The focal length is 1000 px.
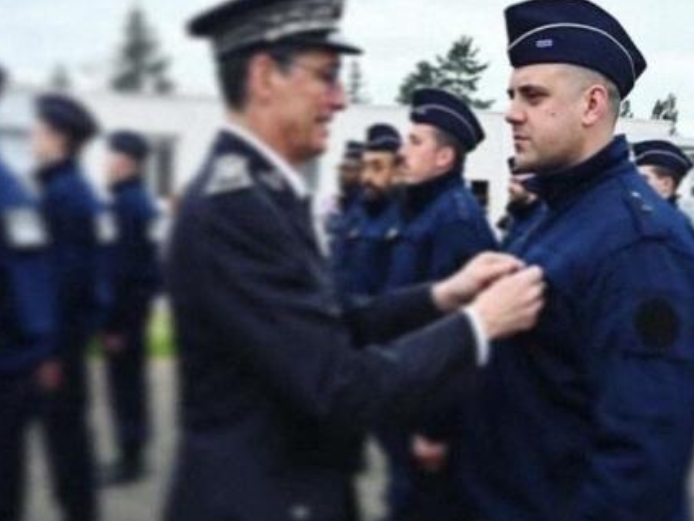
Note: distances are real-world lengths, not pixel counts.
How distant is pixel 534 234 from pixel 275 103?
0.46 metres

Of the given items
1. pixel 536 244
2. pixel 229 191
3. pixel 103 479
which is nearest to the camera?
pixel 229 191

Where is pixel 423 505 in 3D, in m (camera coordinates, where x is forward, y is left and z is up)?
(3.10, -0.24, -0.75)

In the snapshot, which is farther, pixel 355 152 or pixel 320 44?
pixel 355 152

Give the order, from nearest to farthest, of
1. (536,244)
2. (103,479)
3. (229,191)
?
(229,191) → (536,244) → (103,479)

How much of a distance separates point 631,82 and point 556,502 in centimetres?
62

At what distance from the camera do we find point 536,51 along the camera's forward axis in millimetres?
1357

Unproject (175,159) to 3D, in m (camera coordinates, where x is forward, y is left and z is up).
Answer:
(1.30, 0.22, 0.13)

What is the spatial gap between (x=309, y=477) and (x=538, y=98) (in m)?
0.60

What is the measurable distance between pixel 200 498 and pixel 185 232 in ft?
1.18

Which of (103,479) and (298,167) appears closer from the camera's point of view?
(298,167)

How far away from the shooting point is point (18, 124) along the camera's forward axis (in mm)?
1283

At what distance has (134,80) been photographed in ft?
4.08

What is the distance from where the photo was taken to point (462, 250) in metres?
2.70

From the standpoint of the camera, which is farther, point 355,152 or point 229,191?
point 355,152

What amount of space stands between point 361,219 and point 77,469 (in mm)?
2137

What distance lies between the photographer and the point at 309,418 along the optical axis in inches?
49.7

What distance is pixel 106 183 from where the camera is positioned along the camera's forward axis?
4.29 ft

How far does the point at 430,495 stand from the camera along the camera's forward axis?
3075 mm

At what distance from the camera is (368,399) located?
4.00 ft

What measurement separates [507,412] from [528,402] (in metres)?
0.05

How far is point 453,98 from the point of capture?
60.9 inches

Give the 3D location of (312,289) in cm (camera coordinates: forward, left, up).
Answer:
(123, 4, -4)
